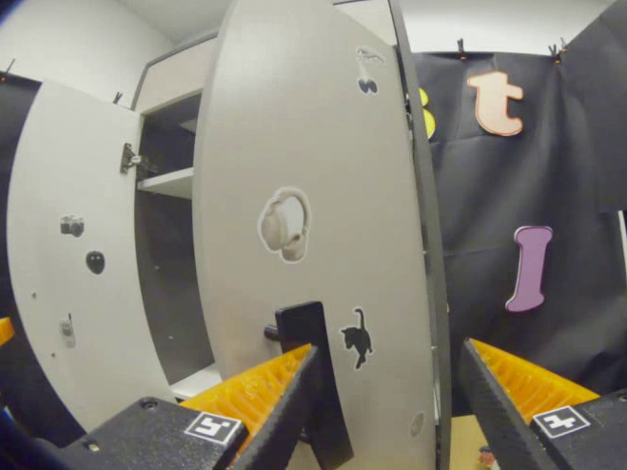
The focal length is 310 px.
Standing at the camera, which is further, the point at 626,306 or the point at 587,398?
the point at 626,306

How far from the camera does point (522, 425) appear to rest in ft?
0.189

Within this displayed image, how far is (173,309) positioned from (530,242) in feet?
2.958

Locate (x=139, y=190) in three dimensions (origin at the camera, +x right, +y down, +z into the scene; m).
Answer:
(-0.307, -0.081, 0.460)

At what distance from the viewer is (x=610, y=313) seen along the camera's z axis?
1.901 ft

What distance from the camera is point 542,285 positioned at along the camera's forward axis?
0.684 m

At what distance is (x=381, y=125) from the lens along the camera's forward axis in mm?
293

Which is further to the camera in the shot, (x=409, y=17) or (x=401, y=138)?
(x=409, y=17)

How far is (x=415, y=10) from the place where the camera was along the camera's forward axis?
1.152 meters

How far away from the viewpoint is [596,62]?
0.437 m

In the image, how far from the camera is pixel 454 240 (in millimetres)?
761

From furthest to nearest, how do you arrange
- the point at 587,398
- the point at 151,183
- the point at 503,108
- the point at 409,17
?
the point at 409,17 → the point at 503,108 → the point at 151,183 → the point at 587,398

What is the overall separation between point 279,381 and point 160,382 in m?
0.468

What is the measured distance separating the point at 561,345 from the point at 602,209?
1.670 feet

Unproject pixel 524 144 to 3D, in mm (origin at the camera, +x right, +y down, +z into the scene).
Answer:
(606, -308, 690)

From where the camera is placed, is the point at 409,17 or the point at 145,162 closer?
the point at 145,162

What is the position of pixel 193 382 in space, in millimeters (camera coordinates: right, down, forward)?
(-250, 320, 496)

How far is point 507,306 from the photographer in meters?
0.721

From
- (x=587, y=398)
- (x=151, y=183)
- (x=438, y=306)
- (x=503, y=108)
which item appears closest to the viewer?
(x=587, y=398)

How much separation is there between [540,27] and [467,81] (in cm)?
103.1

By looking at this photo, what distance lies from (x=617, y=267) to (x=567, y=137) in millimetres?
508

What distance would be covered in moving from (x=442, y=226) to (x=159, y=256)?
69.3 centimetres

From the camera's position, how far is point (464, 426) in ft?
2.155
